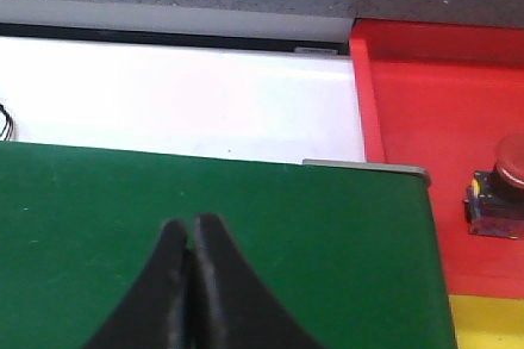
[request] you're the gripper. is the yellow tray seen at (515,342) less than 800 millimeters from your fingertips?
[reply] yes
[request] Tell me the sideways distance I'd have to cover to line up with the red tray seen at (443,89). Tell me briefly.
[reply] About 215 millimeters right, I think.
[request] fingertips to the red tray seen at (443,89), forward component along the gripper's axis only? Tell me briefly.
[reply] Roughly 365 millimeters.
